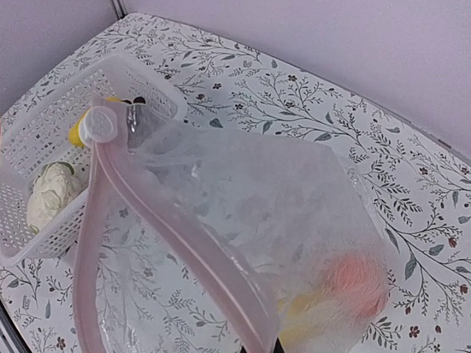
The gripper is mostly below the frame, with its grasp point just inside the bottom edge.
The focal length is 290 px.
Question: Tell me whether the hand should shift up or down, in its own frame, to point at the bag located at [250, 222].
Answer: Down.

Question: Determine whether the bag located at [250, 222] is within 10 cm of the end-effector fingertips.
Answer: No.

